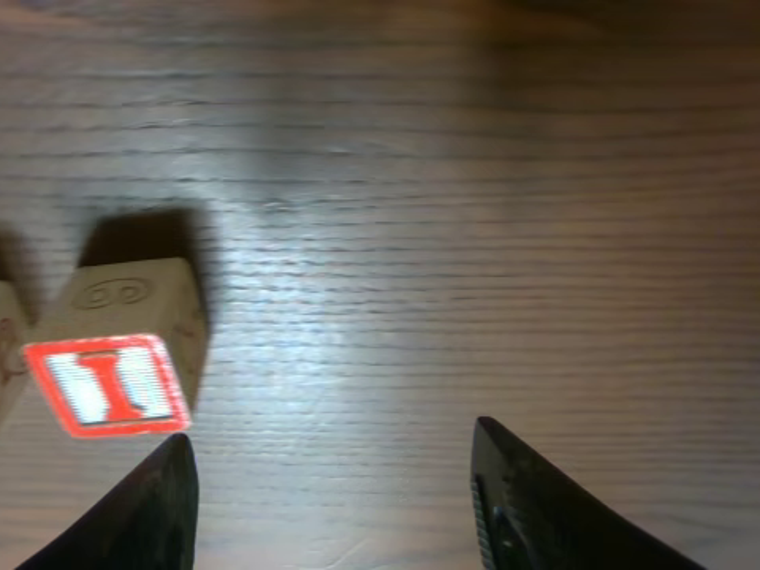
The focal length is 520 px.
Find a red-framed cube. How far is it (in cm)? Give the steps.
Location: (108, 382)
Edge pixels: (43, 392), (177, 381)
Apparent size = √((177 − 43)² + (392 − 381)²) = 134 px
Physical size ≈ 3.0 cm
Distance = focal length × physical size ÷ apparent size = 520 × 3.0 ÷ 134 = 11.6 cm
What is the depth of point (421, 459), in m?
0.173
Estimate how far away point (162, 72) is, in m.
0.105
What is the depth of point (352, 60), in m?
0.104
